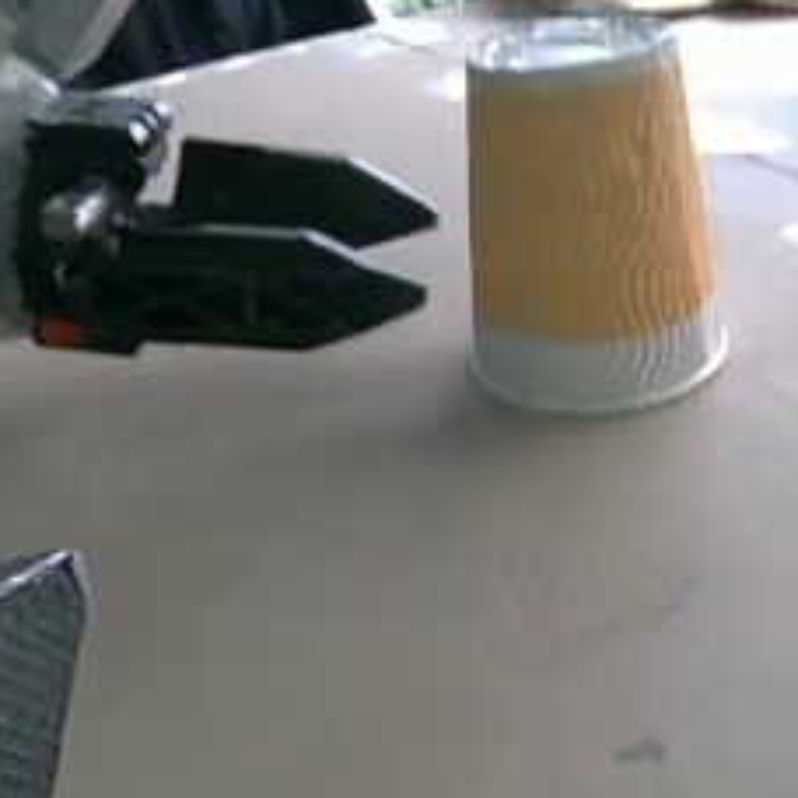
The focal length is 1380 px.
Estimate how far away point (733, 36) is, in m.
0.663
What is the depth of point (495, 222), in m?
0.336
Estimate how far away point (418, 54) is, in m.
0.708
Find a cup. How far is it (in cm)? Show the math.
Position in the image: (593, 246)
Edge pixels: (590, 14), (602, 410)
Apparent span = √((602 − 590)² + (410 − 14)²) = 396 px
True span ≈ 9.7 cm
Depth = focal length × true span ÷ apparent span = 1380 × 9.7 ÷ 396 = 33.8 cm
